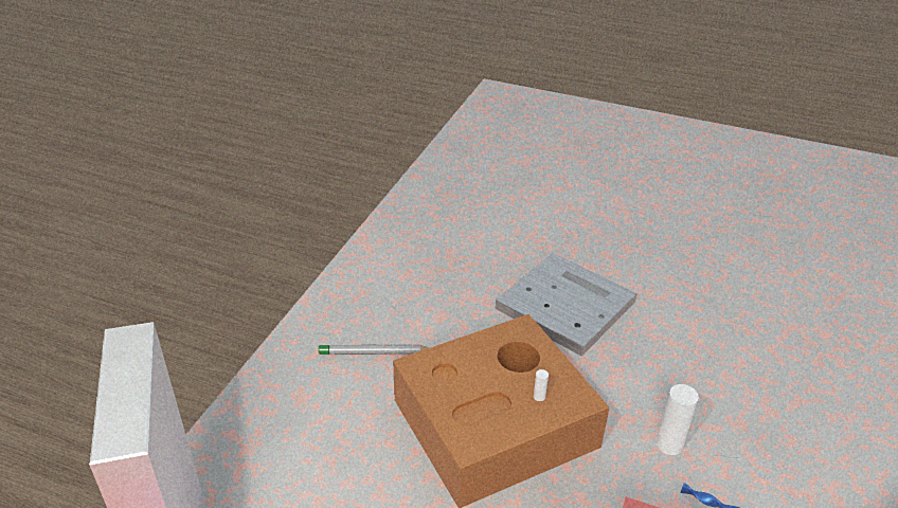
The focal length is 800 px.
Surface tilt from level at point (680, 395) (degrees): 0
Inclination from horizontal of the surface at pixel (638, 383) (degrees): 0
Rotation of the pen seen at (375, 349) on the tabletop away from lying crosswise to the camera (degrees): 1
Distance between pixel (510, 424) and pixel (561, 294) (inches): 6.9
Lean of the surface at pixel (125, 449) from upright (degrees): 89
